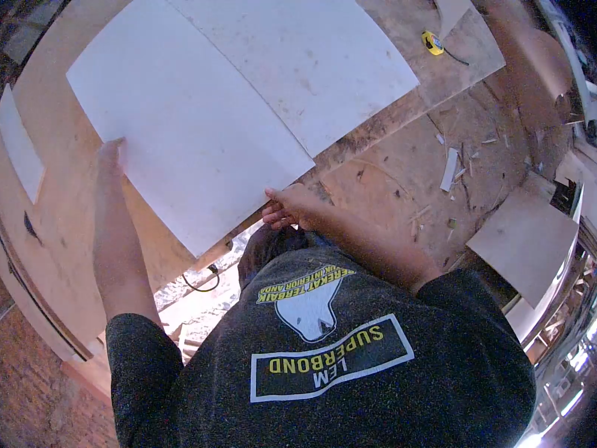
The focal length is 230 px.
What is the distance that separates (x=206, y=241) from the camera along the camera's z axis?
1.615 feet

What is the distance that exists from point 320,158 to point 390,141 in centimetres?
104.4

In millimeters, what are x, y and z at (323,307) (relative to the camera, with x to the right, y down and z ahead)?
(30, 96, 254)

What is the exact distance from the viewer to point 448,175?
1.403m

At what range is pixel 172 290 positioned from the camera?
1457mm

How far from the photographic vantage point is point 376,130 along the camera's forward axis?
497mm

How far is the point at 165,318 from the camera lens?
4.815 ft

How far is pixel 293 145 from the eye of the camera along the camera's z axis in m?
0.470

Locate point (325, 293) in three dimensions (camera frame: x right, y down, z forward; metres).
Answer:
(0.035, 0.086, 0.273)

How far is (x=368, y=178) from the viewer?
1.388 meters

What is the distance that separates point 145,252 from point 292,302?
1.551 ft

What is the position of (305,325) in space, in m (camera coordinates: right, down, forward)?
(0.009, 0.110, 0.233)

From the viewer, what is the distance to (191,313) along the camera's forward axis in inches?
60.27

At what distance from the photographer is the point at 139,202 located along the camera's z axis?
0.487m
